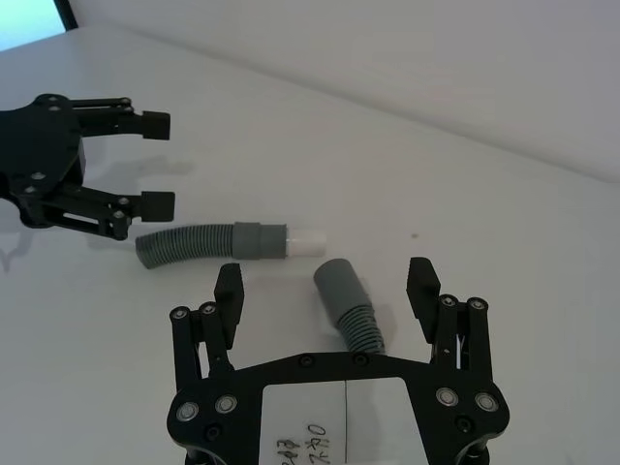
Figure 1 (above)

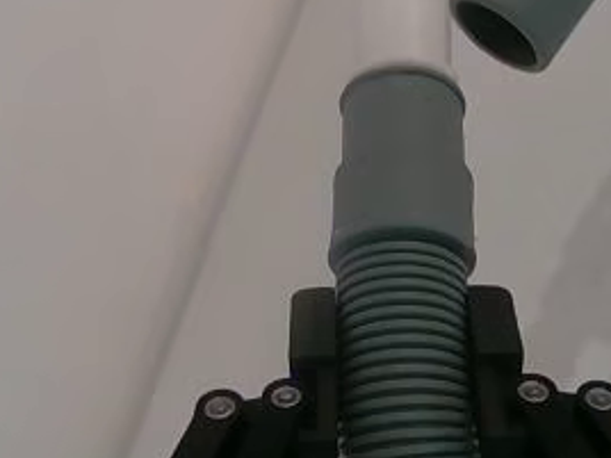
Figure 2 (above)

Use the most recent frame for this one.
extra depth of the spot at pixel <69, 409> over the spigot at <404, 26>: 24cm
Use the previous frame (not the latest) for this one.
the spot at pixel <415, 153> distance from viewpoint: 36cm
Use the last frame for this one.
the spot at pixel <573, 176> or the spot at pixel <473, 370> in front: The spot at pixel <473, 370>
